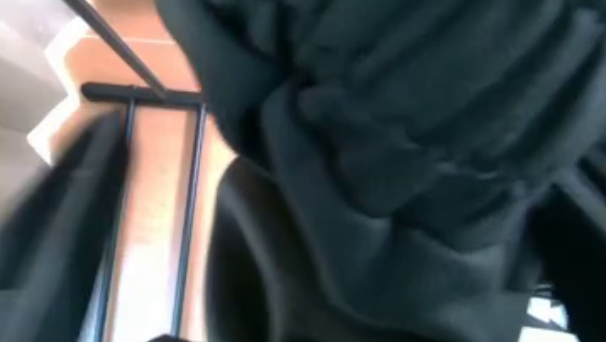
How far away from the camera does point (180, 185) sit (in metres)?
1.20

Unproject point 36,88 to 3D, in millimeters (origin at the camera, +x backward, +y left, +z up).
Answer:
(-1068, 535, 165)

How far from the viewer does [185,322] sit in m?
1.16

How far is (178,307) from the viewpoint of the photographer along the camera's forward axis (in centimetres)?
116.0

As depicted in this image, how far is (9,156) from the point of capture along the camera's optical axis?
1020mm

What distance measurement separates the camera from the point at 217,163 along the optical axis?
118.7 centimetres

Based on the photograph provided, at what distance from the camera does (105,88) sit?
120.3cm

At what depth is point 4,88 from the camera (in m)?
0.98

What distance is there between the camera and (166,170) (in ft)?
3.94

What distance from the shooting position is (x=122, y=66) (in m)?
1.23
